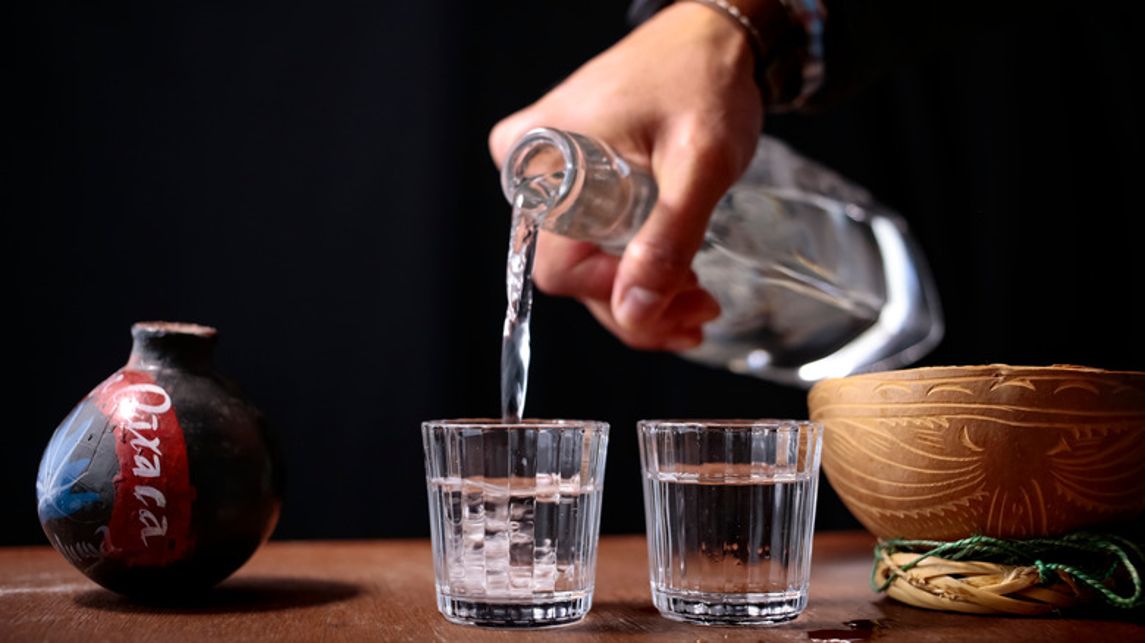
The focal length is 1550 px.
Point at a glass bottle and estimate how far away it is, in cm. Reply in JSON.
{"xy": [756, 256], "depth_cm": 50.9}
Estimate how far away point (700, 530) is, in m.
0.389
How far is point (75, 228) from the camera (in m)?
0.728
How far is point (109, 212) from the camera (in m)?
0.734
